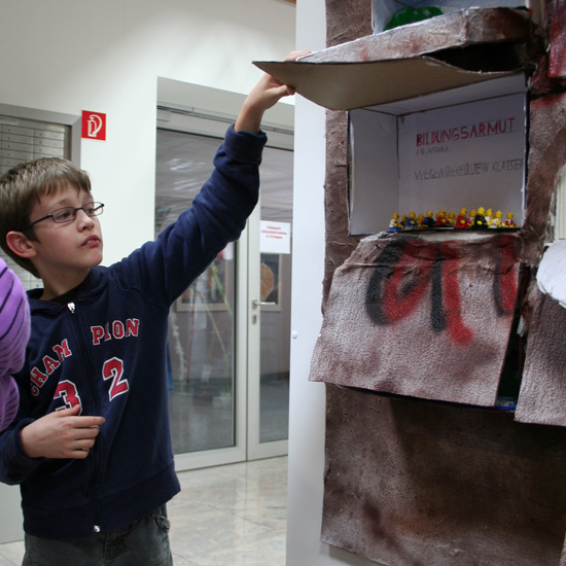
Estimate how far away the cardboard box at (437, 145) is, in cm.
125.7
